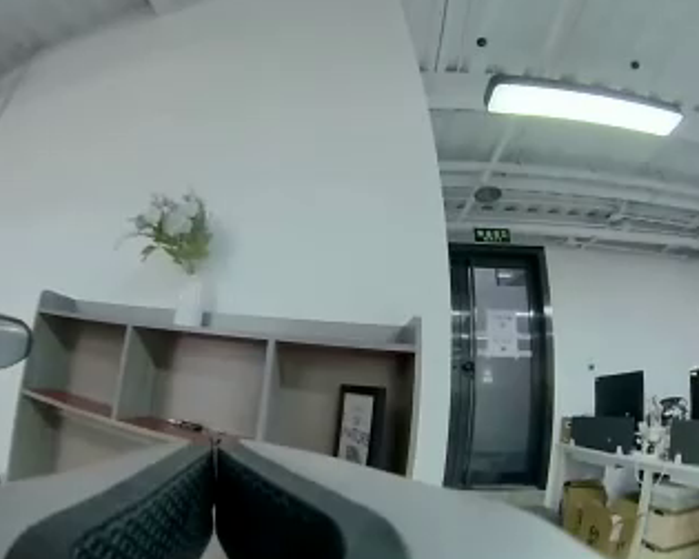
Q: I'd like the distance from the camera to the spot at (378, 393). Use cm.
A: About 58.1 cm from the camera.
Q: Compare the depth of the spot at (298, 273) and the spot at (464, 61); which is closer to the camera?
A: The spot at (298, 273) is closer to the camera.
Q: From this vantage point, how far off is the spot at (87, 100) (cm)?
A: Close to 104.1 cm.
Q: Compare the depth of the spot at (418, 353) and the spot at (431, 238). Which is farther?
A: The spot at (431, 238) lies farther out.
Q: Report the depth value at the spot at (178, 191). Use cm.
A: 89.0 cm.
